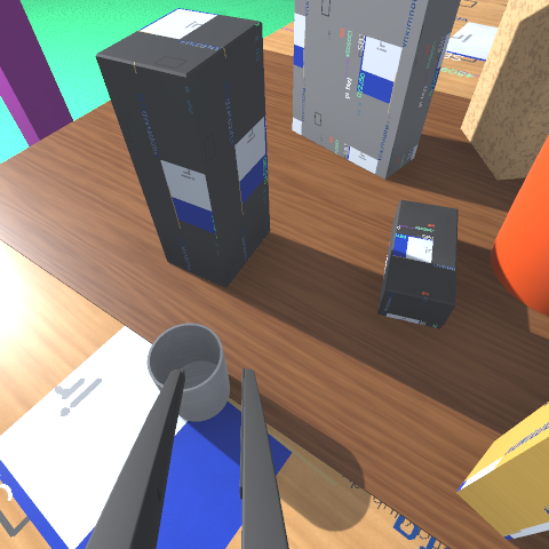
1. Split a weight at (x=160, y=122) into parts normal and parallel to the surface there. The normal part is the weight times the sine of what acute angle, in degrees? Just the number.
0
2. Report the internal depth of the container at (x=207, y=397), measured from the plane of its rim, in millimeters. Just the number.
34
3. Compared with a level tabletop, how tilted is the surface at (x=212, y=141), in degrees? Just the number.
90
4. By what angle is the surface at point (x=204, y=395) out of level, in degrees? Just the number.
89
